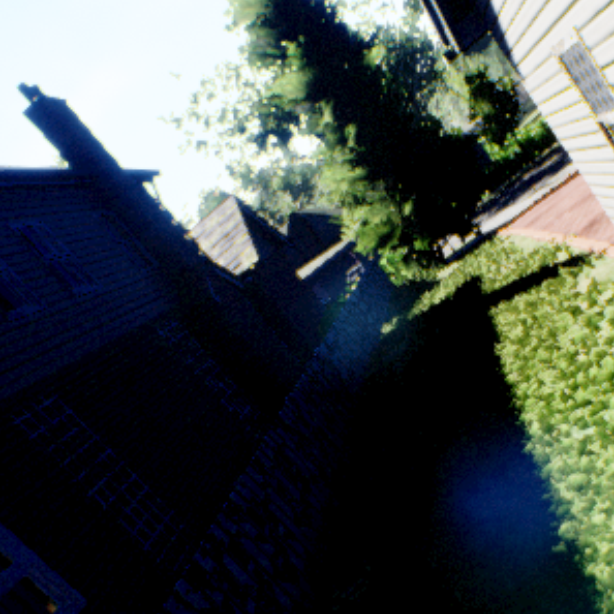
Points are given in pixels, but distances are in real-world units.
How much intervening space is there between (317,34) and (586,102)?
815 inches

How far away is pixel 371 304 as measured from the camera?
18.3m

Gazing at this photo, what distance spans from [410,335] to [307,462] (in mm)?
6115

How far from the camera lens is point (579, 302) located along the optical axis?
7.56m

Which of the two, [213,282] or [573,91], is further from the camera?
[213,282]

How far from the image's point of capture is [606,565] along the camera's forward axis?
322 centimetres

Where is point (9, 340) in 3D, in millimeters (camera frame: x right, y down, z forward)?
(-4216, 578, 10658)

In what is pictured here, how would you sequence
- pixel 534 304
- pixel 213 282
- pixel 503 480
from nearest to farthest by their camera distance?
pixel 503 480
pixel 534 304
pixel 213 282

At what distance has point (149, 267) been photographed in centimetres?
1632

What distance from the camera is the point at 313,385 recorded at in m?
10.1

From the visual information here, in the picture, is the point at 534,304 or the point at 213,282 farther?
the point at 213,282

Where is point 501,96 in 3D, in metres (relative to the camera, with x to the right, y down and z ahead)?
(11.49, -12.08, 38.91)

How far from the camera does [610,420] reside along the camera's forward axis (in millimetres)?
4629

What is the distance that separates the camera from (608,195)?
753cm

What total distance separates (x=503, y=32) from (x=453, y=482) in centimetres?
500

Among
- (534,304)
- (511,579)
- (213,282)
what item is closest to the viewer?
(511,579)

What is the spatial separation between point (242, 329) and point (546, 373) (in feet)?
36.1

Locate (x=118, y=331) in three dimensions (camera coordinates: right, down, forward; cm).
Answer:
(-337, 56, 1324)

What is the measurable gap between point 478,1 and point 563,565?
6409mm

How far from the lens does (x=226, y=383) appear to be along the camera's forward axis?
49.9 feet

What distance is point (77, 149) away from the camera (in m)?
16.5

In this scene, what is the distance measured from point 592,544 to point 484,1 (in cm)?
606
